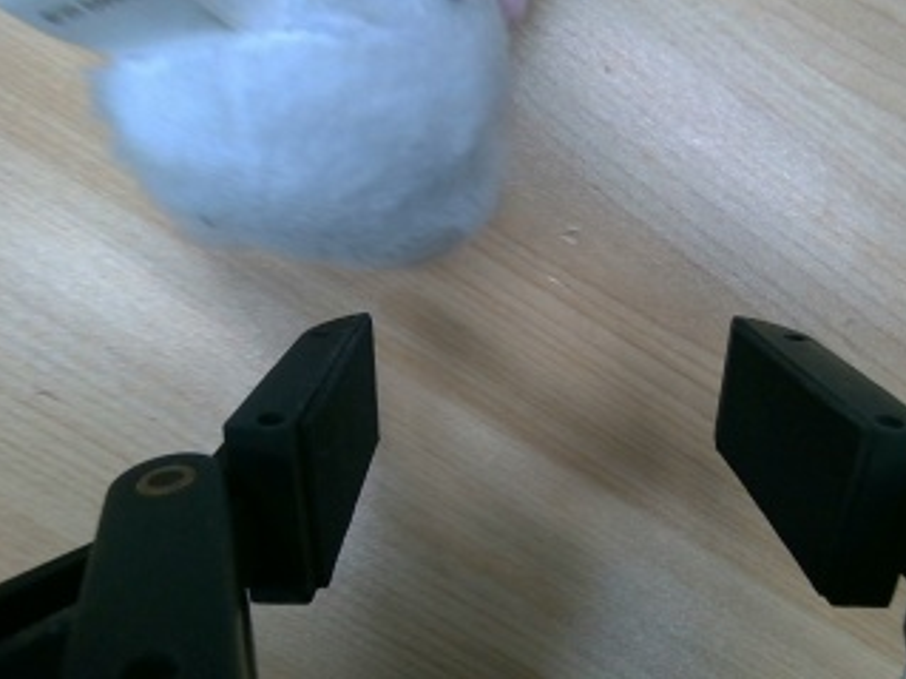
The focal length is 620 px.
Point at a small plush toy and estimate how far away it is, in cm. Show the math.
Pixel: (310, 132)
Opposite edges: (115, 132), (501, 132)
Size in the image = 501 − 115 = 386 px
Actual size ≈ 4.3 cm
Depth = focal length × actual size ÷ size in the image = 620 × 4.3 ÷ 386 = 6.9 cm
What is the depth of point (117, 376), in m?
0.12
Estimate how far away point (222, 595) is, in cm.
5.0
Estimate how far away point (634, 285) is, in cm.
11.8
